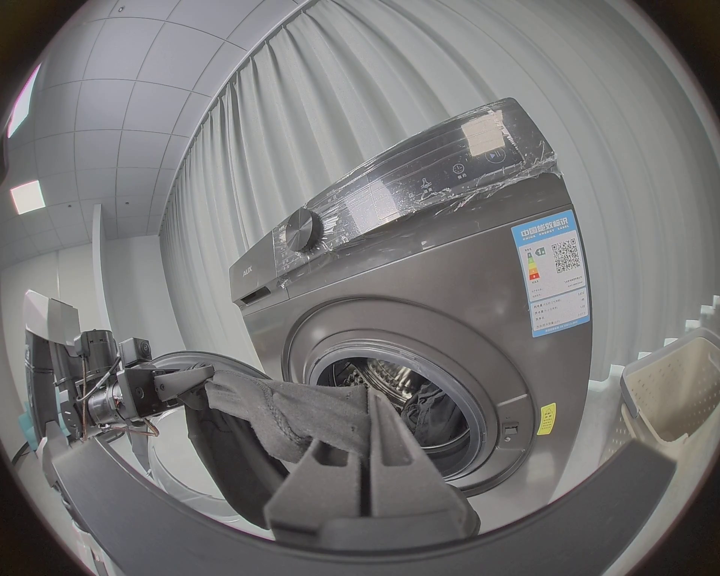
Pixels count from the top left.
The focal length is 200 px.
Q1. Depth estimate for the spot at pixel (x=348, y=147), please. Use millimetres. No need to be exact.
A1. around 771 millimeters

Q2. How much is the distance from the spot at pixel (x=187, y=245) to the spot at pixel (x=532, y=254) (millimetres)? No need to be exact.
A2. around 2844 millimeters

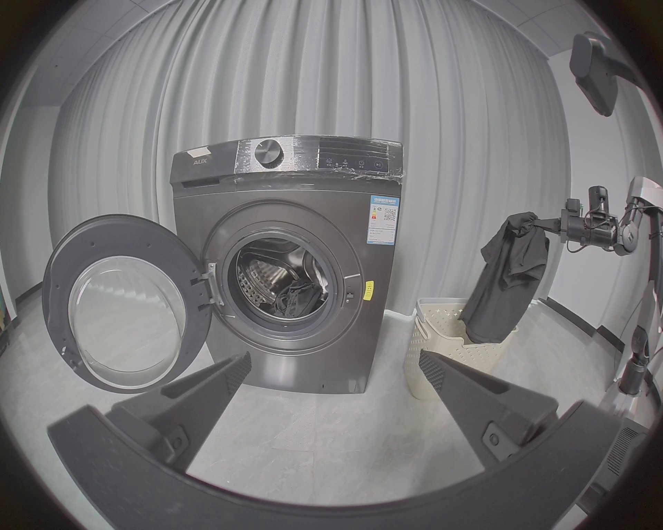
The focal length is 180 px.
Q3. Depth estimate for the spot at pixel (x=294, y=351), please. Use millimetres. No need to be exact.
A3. around 532 millimeters

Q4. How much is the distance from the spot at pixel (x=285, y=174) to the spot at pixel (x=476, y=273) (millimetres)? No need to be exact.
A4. around 1344 millimeters

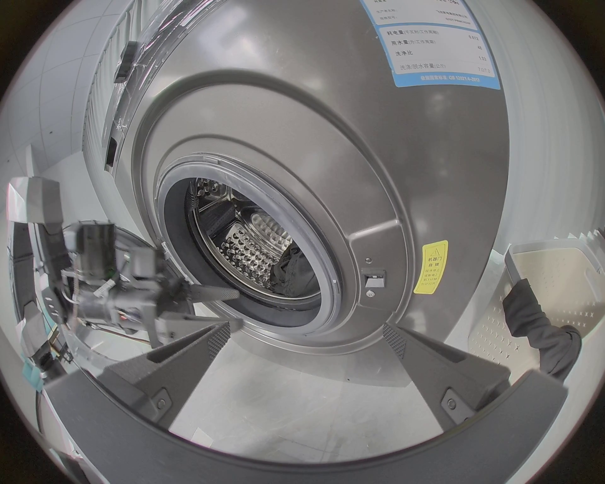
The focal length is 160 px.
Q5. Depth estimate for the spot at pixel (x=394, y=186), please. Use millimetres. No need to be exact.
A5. around 89 millimeters

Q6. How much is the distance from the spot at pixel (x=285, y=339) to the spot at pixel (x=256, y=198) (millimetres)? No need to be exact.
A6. around 314 millimeters

